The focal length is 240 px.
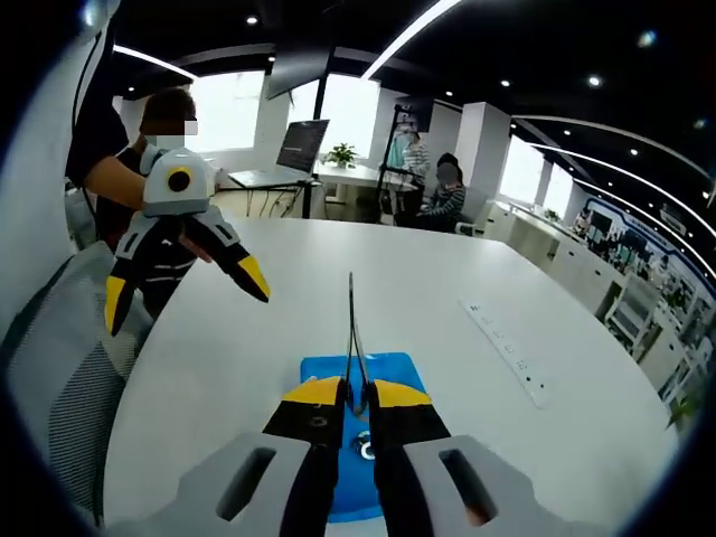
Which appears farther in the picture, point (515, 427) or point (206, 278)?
point (206, 278)

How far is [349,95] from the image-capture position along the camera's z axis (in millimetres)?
3435

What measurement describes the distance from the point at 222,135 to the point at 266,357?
4.750 m

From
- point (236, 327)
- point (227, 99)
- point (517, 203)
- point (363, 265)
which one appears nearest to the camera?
point (236, 327)

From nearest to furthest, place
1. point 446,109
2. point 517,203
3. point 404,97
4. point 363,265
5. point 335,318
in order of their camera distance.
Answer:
point 335,318, point 363,265, point 404,97, point 446,109, point 517,203

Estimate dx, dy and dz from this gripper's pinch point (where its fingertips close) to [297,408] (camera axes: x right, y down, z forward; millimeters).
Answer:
(-27, -12, -51)

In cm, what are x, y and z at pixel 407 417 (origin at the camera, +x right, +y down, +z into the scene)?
(1.8, 5.3, 7.3)

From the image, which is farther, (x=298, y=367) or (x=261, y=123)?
(x=261, y=123)

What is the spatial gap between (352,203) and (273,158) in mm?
2186

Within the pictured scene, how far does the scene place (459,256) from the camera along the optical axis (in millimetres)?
708

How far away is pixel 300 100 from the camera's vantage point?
3.365m

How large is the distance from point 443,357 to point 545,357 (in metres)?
0.242

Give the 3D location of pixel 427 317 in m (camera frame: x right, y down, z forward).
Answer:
(0.125, 0.079, 0.411)

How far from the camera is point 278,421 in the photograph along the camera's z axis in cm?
6.7

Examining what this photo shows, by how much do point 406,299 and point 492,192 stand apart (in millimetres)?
4471

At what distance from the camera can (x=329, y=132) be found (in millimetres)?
3730

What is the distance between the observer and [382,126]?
3.831 metres

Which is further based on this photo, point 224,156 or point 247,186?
point 224,156

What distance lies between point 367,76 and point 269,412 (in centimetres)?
469.7

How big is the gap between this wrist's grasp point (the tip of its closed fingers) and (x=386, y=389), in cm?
3.3

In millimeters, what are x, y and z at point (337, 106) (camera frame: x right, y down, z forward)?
(-391, -3021, 3508)

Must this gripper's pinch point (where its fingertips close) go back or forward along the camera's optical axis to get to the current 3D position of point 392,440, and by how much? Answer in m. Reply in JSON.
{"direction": "back", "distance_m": 0.064}

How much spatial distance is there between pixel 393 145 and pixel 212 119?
12.440 ft

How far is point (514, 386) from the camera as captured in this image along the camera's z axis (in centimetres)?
27.8

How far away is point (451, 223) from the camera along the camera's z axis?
2.091 metres

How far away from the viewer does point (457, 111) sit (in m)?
3.722

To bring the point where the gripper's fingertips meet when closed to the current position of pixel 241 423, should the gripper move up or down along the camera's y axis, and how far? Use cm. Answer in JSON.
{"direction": "down", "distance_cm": 9.6}
